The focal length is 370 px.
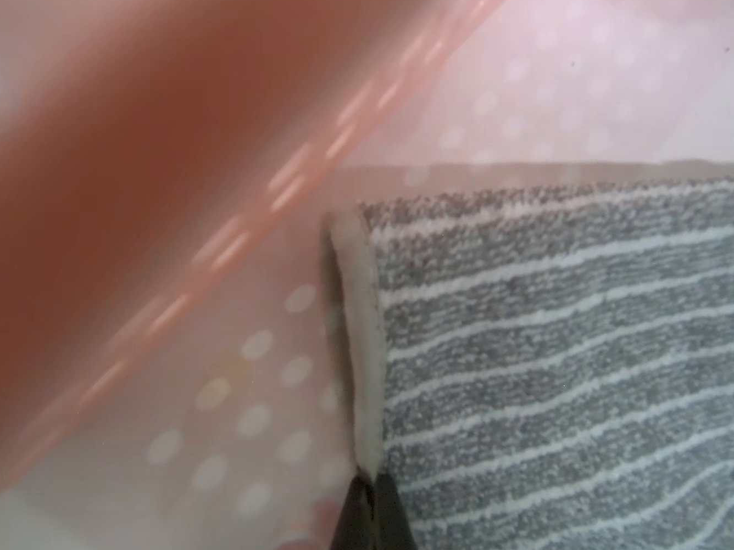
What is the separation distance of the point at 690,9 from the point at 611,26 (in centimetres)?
3.1

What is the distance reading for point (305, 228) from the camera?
86mm

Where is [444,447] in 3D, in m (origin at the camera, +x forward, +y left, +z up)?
(0.092, -0.020, -0.041)

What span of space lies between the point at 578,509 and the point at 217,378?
0.335 feet

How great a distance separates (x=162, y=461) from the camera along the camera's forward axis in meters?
0.079

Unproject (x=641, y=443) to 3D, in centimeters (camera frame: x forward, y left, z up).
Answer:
(10.5, -8.0, -4.6)

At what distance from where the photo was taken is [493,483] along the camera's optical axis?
0.310ft

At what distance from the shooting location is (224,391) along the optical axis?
82 millimetres

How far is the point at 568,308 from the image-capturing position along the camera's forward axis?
9.7cm

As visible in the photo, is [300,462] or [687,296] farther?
[687,296]

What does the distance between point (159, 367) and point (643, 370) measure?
0.126m

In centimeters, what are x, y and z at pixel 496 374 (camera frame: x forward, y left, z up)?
(9.4, -3.4, -2.4)

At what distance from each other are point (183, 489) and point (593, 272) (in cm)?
11.2

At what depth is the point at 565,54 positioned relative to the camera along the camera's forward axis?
0.336 ft

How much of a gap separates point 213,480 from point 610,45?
149 mm

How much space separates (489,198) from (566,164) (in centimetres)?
2.7

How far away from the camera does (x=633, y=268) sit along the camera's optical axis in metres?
0.102

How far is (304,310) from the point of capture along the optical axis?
3.38 inches

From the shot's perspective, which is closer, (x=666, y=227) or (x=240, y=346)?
(x=240, y=346)

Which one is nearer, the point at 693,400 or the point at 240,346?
the point at 240,346

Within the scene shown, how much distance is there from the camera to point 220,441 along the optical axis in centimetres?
8.2
